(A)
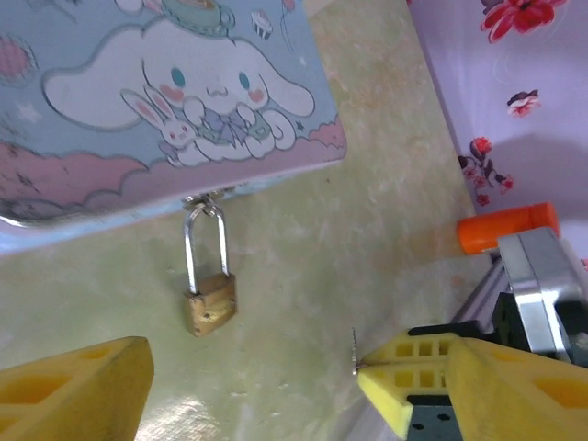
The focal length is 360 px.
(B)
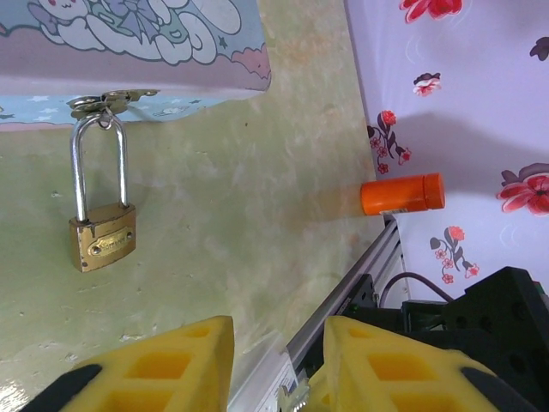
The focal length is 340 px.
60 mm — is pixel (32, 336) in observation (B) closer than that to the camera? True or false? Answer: false
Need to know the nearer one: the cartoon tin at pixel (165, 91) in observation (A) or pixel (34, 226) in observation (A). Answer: Pixel (34, 226) in observation (A) is nearer.
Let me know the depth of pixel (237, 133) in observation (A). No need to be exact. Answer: Estimated at 157 mm.
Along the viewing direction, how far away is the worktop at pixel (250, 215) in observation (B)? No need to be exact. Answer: About 279 mm from the camera.
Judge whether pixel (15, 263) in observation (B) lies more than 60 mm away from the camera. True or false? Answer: true
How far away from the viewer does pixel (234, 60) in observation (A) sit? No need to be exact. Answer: Around 164 mm.
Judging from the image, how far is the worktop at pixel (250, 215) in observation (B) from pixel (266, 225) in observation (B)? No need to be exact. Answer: That's roughly 24 mm.
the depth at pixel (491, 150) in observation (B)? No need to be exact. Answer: It's 561 mm away.
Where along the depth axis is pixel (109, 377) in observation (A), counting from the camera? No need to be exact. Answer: About 75 mm from the camera.
